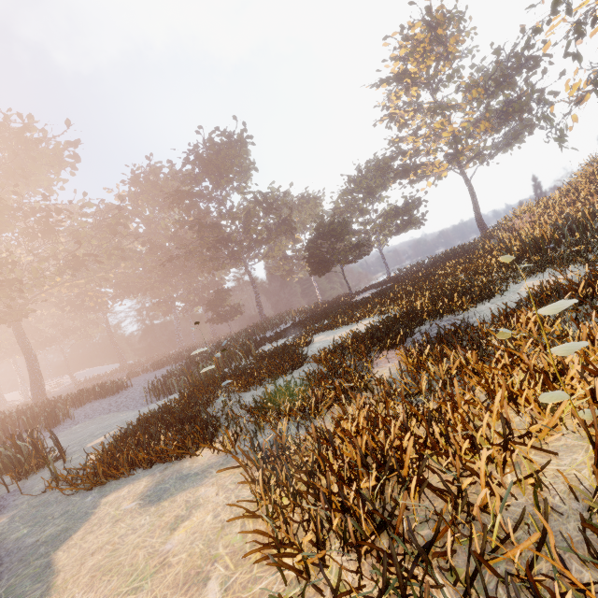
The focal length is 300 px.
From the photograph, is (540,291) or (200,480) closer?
(200,480)

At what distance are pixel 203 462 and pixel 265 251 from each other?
4562cm

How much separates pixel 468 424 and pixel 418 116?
5588 centimetres

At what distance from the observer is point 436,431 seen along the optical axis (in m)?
2.84

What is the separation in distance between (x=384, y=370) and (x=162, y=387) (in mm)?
16664

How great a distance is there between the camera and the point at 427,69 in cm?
4138

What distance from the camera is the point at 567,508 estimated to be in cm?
204

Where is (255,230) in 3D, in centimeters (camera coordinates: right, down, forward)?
(-519, -820, 3572)

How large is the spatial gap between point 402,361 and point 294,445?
290 centimetres

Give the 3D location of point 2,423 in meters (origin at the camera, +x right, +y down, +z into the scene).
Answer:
(-18.43, 7.75, 18.58)

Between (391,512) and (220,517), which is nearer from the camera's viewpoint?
(391,512)

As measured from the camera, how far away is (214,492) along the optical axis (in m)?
4.01

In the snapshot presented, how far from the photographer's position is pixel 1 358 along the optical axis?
55.8 m

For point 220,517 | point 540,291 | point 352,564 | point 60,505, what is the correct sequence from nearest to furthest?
point 352,564 → point 220,517 → point 60,505 → point 540,291

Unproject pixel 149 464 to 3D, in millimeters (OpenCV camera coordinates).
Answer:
(-2956, 3289, 5930)

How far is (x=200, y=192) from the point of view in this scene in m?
39.1

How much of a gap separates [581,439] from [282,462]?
9.86 feet

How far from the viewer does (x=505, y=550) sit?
5.90 ft

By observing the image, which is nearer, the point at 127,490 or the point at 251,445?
the point at 251,445

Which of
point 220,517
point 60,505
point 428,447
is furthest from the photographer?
point 60,505

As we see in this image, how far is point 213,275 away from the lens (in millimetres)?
44781

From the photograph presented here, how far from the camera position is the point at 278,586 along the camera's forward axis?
2283 millimetres

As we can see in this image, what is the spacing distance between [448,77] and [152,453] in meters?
53.8
